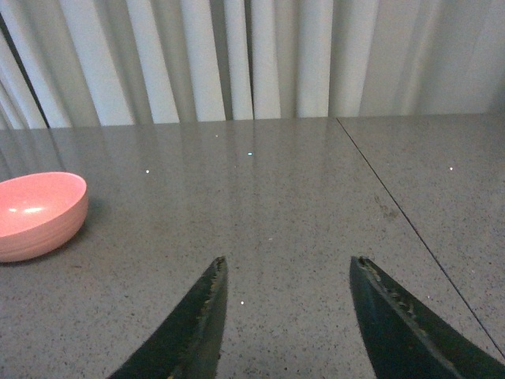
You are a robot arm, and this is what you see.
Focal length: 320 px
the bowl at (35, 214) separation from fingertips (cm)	41.0
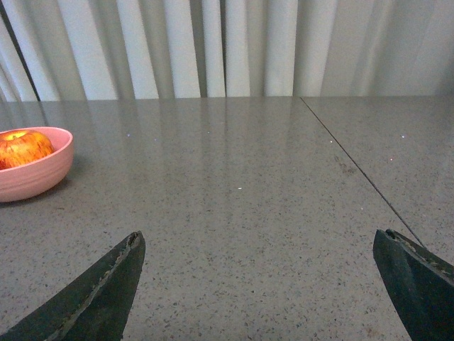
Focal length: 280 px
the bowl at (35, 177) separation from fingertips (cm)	29.1
